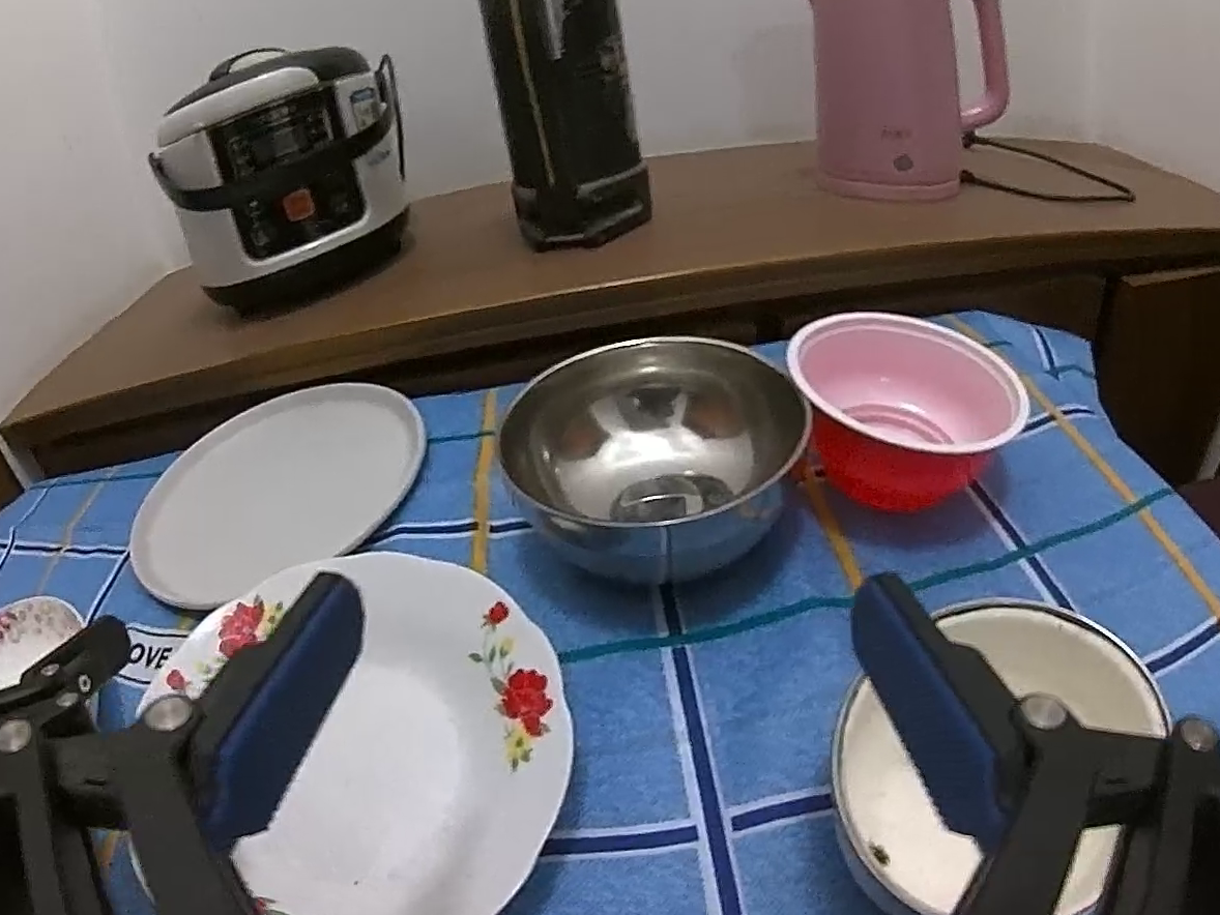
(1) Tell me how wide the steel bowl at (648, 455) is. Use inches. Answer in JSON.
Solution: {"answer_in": 4.7}
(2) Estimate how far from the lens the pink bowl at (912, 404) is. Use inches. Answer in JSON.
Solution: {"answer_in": 12.0}
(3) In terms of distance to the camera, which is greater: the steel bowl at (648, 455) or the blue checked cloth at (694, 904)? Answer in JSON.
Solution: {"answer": "steel bowl"}
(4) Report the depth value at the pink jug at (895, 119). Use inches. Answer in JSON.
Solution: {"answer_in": 18.1}
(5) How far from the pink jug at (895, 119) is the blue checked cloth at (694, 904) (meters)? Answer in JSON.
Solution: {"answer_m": 0.549}
